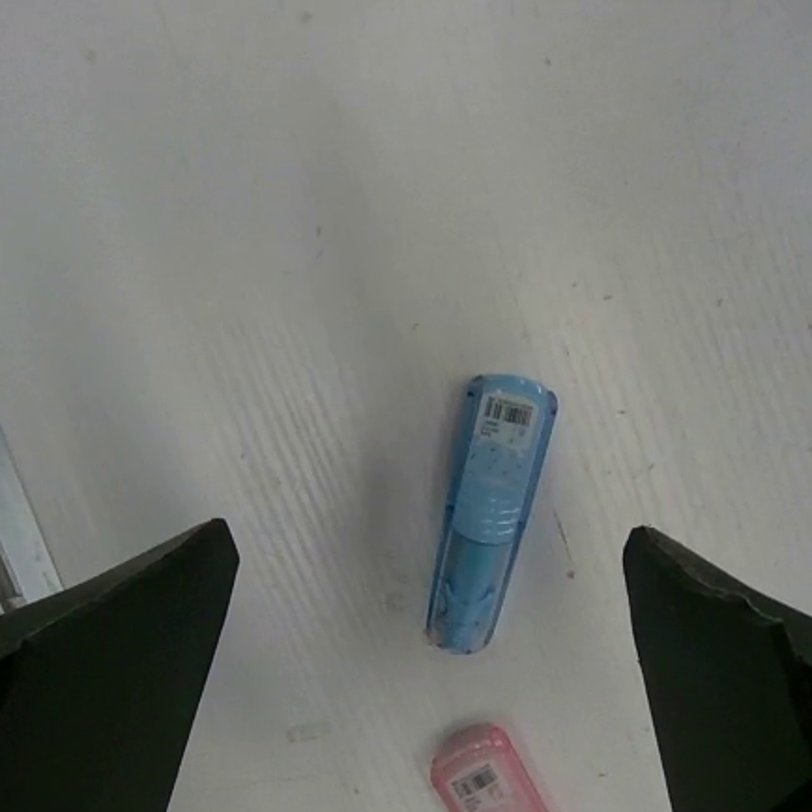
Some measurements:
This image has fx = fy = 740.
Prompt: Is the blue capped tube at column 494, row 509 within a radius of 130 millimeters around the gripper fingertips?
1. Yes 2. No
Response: 1

